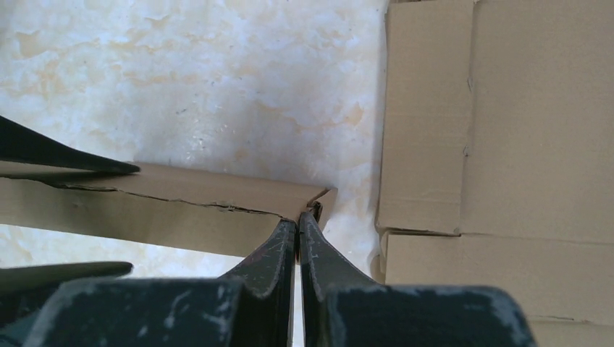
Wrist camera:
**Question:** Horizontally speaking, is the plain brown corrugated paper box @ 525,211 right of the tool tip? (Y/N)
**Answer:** Y

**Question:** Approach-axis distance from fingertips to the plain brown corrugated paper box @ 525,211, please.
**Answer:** 5.1 centimetres.

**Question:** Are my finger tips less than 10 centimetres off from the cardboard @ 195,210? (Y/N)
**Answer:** Y

